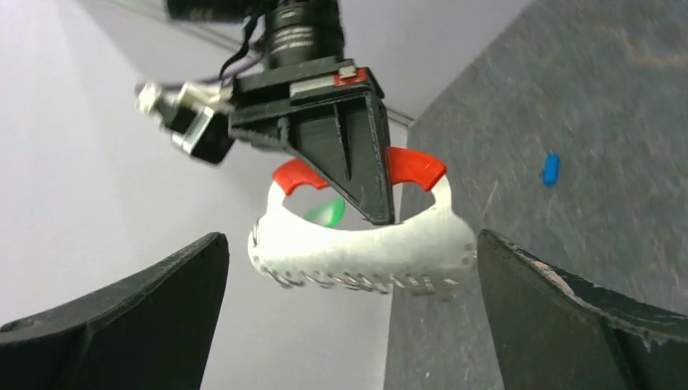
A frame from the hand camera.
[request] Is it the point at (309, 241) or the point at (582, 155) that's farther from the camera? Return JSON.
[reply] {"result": "point at (582, 155)"}
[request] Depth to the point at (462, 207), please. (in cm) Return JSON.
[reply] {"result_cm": 77.6}
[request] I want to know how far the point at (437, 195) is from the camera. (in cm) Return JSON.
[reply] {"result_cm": 26.4}
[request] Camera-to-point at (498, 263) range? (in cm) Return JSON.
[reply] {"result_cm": 12.6}
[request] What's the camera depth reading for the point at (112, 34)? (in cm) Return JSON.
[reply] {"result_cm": 94.1}
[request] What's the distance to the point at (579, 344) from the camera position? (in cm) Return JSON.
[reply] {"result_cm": 8.1}
